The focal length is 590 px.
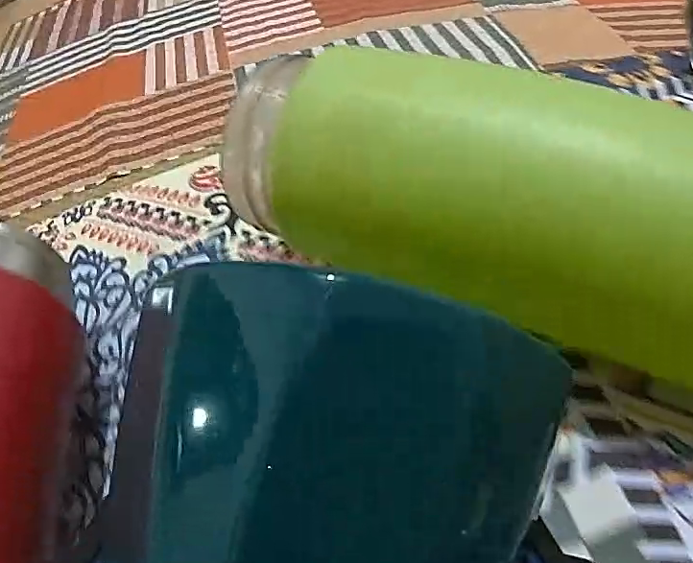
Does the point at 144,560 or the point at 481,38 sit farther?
the point at 481,38

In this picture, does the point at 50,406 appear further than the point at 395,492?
Yes

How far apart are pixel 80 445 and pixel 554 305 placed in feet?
0.42

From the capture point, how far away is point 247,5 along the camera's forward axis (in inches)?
27.08

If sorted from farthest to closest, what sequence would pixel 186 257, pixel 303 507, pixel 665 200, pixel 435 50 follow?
pixel 435 50
pixel 186 257
pixel 665 200
pixel 303 507

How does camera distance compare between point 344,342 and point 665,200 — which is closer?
point 344,342

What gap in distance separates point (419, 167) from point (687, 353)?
0.07 metres

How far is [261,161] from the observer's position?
139 millimetres

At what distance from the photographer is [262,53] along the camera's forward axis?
1.976 ft

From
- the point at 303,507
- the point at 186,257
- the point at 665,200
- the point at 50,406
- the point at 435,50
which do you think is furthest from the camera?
the point at 435,50

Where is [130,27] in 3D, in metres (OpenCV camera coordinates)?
(-0.284, -0.351, 0.708)

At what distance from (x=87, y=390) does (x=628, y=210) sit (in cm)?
14.9

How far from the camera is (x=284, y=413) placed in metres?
0.07

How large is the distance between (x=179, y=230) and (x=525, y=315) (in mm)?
122

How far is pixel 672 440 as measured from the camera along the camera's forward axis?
4.98 inches

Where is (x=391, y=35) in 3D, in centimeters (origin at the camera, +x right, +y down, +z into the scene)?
(4.9, -26.3, 59.2)

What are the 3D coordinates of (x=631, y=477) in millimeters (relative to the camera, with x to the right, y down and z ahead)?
(68, 44, 123)

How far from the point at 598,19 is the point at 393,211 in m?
0.61

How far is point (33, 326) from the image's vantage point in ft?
0.41

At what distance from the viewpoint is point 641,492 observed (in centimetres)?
12.0

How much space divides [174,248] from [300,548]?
14.3 centimetres

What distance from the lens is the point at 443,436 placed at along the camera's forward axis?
0.07 metres

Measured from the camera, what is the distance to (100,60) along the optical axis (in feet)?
2.18
